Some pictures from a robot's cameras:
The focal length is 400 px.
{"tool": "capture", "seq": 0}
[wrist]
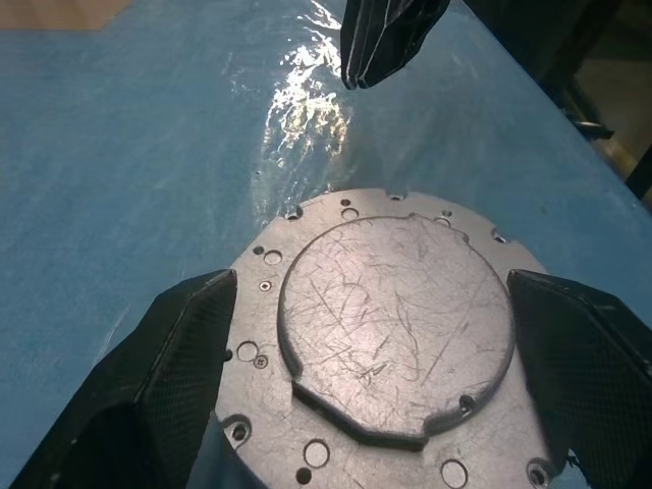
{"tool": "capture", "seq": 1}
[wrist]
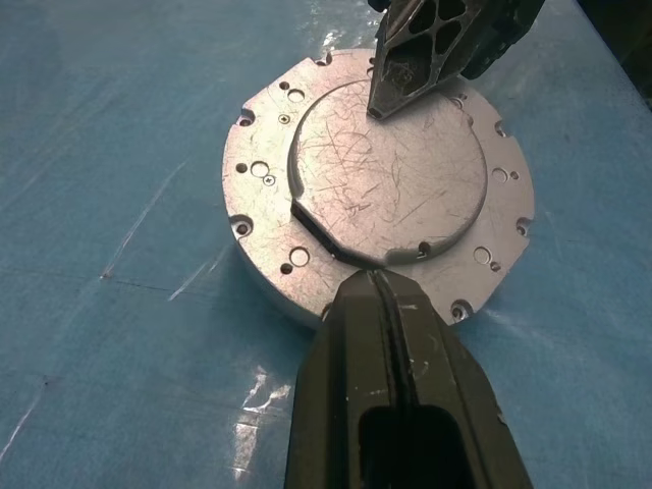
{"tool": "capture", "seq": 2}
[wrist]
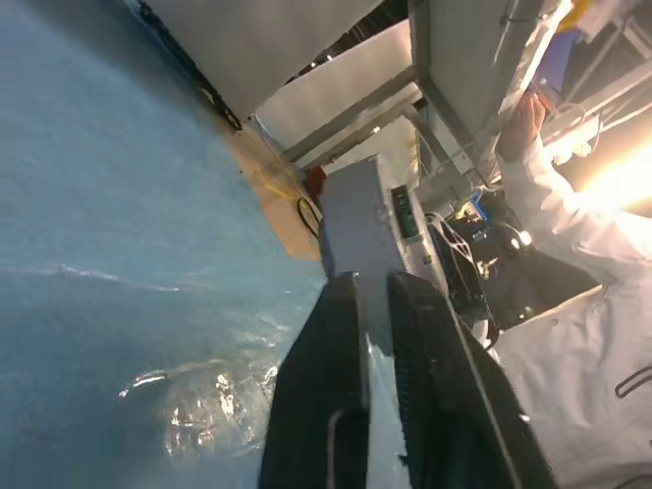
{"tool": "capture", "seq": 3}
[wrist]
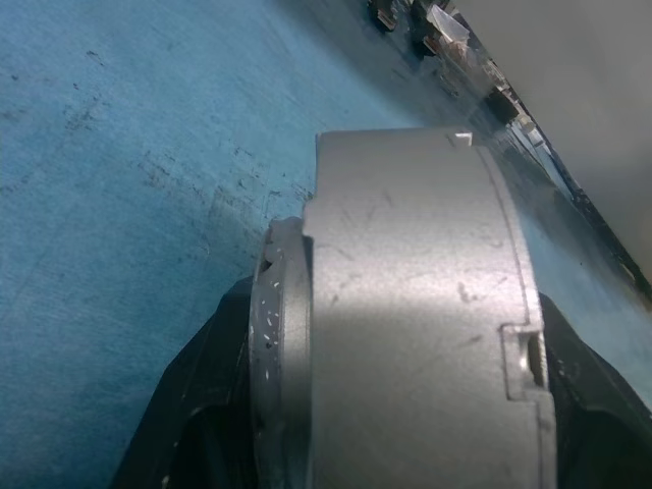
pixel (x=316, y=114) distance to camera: 22 cm.
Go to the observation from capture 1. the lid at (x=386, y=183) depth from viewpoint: 11 cm.
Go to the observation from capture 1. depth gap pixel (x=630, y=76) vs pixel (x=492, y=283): 14 cm.
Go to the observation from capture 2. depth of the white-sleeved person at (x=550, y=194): 77 cm.
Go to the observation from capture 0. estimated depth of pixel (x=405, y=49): 13 cm.
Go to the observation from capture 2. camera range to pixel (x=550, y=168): 77 cm.
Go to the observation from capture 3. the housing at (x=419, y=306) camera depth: 6 cm.
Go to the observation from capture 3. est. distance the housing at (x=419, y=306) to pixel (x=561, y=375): 3 cm.
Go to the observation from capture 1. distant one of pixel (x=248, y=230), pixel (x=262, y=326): Pixel (x=262, y=326).
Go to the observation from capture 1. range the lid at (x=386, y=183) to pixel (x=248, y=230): 4 cm.
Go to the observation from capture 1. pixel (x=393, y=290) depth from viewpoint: 8 cm.
